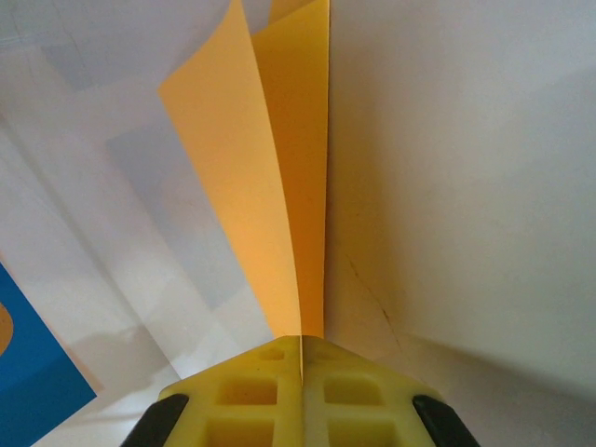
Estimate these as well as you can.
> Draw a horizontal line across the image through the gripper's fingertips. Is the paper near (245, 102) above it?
Yes.
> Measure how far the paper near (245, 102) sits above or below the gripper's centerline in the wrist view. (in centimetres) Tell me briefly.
About 5.8cm up.
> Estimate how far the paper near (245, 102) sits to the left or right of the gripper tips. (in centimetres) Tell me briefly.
Looks like 1.5cm left.
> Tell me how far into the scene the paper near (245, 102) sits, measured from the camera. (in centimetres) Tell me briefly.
About 9.5cm.
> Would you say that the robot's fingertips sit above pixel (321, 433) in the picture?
Yes.
